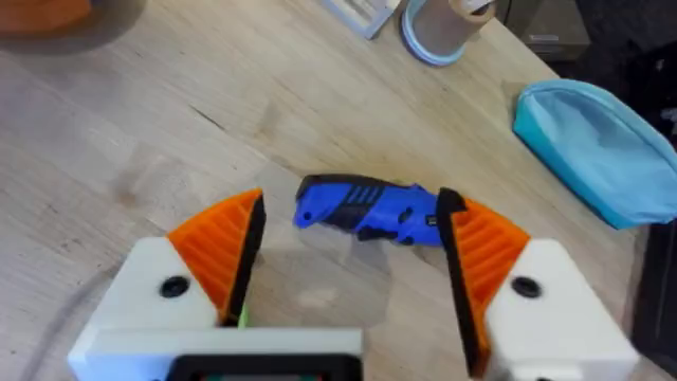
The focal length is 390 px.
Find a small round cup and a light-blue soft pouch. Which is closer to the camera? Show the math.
Small round cup: at (439, 25), depth ~ 37.6 cm
Light-blue soft pouch: at (598, 148), depth ~ 42.3 cm
Depths: 37.6 < 42.3
Closer to the camera: small round cup
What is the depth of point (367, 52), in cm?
38.8
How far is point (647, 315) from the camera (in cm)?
45.8
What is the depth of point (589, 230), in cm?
47.2
